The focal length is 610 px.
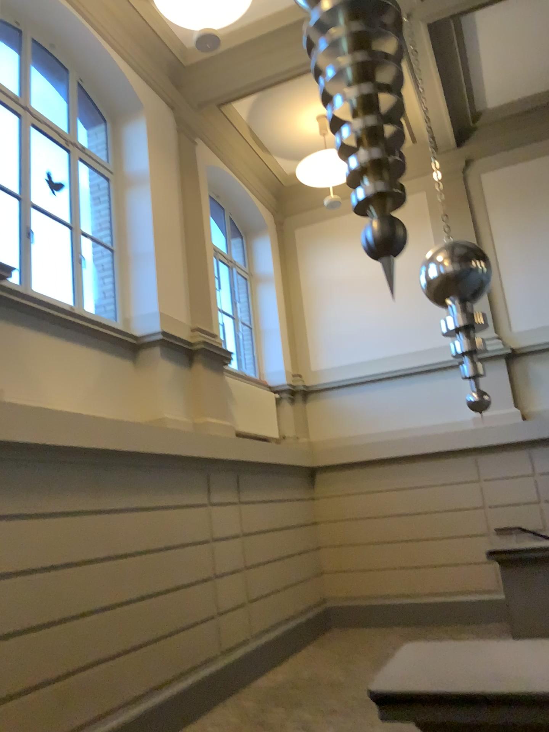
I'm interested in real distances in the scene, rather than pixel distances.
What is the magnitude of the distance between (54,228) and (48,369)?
1.24 metres

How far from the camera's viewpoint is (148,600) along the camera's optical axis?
4.31m

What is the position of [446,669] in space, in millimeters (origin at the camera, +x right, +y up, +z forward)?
(429, -772, 1513)

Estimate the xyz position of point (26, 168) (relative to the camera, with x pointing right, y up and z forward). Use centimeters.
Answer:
(-188, 144, 462)

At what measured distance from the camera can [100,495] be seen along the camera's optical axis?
404 cm

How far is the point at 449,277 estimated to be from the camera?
498 centimetres

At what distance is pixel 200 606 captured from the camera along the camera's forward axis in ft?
16.0

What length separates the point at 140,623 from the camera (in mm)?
4176

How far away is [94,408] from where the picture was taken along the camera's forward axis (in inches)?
191

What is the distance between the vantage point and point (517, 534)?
184 inches

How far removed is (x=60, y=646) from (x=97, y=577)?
48cm

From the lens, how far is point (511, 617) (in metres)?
4.60

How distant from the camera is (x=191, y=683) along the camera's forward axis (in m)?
4.59

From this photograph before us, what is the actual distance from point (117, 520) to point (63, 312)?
1613 mm

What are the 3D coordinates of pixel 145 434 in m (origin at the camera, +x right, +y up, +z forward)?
(-0.94, -0.57, 4.52)

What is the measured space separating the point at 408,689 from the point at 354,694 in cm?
335
